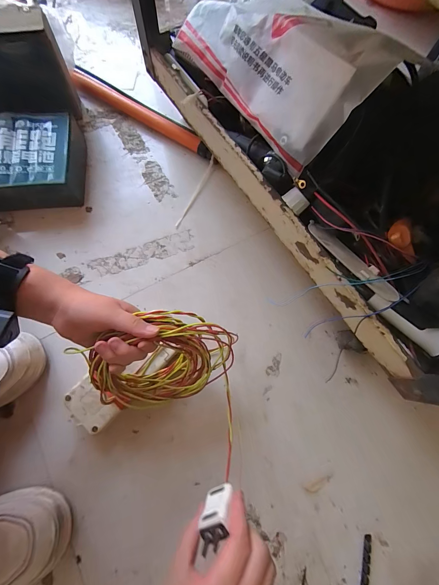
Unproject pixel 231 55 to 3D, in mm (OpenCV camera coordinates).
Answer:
(18, -347, 376)

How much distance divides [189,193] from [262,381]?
37.9cm

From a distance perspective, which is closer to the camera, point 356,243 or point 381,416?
point 356,243

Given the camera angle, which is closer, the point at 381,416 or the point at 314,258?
the point at 314,258

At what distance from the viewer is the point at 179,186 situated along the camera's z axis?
1.778ft

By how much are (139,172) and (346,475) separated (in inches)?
25.32

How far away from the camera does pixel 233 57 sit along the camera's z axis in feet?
1.229

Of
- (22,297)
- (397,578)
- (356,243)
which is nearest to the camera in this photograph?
(22,297)

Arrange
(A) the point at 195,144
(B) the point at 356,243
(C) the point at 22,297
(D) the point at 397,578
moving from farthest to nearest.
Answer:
(A) the point at 195,144
(D) the point at 397,578
(B) the point at 356,243
(C) the point at 22,297

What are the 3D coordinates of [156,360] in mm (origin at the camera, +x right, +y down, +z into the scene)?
(-96, 102, 429)

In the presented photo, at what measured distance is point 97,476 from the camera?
1.392 ft

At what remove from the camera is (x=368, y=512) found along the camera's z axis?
16.32 inches

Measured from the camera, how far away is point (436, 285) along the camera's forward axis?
0.289m

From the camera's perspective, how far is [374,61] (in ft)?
0.875

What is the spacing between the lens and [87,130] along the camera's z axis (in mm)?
565

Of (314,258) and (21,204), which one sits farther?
(21,204)

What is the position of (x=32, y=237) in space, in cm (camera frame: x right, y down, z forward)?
(-34.6, -10.5, 51.0)

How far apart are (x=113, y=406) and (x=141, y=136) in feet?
1.708

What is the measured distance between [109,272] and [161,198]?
0.575ft

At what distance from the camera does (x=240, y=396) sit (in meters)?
0.451

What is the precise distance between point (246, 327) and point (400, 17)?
2.917 feet

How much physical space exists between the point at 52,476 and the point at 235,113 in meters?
0.611

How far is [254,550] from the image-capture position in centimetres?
26.1
